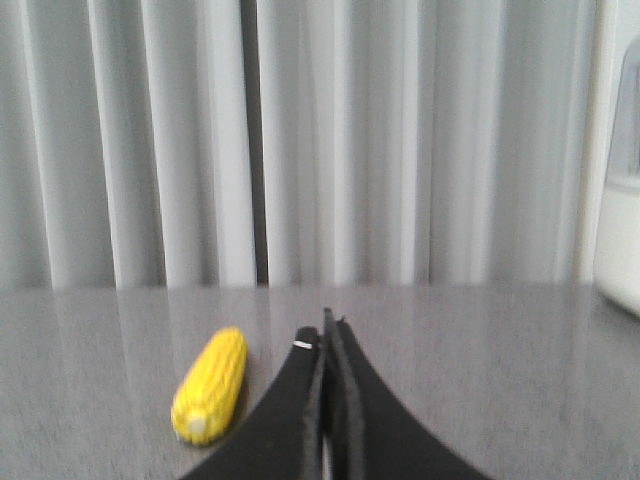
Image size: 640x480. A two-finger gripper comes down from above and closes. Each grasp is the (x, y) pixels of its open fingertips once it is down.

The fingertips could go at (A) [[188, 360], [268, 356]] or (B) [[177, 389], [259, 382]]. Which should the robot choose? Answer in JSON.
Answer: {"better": "B", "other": "off_balance"}

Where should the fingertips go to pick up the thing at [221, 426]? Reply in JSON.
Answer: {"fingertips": [[178, 380], [266, 375]]}

